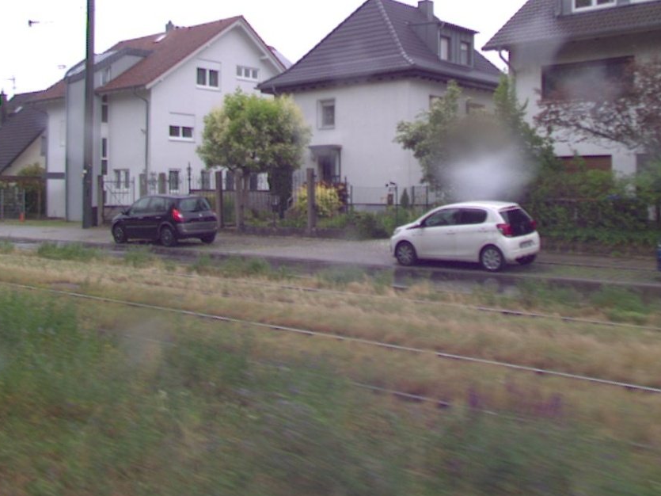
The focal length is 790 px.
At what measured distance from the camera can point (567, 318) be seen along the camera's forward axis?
10202 mm

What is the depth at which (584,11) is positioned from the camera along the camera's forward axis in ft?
82.7

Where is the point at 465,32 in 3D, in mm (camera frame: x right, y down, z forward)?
(6491, -10030, 36955)

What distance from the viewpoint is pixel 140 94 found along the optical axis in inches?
1618

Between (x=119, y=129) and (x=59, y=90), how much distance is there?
24.8 ft

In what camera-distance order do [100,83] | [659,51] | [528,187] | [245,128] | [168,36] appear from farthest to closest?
[168,36], [100,83], [245,128], [659,51], [528,187]

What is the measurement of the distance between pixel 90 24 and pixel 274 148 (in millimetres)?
10584

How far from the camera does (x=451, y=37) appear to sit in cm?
3697

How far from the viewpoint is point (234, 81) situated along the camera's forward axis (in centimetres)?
4470

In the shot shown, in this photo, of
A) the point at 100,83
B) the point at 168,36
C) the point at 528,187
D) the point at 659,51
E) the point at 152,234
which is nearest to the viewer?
the point at 528,187

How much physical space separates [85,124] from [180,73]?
19.2 feet

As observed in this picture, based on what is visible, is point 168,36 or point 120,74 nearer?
point 120,74

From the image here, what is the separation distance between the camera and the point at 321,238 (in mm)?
26026

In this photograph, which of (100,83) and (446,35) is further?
(100,83)

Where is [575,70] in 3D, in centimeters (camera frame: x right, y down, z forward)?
(794, -558, 2507)

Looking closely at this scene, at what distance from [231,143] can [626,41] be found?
15.0 meters

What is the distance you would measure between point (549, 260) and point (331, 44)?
2046 centimetres

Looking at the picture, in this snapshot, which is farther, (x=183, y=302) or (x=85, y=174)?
(x=85, y=174)

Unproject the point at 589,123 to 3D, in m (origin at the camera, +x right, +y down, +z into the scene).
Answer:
(8.26, -3.86, 24.78)

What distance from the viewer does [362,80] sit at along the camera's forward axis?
34.2 m

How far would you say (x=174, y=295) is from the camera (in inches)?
462

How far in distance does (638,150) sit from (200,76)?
2651 centimetres

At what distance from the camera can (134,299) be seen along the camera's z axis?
1196 cm
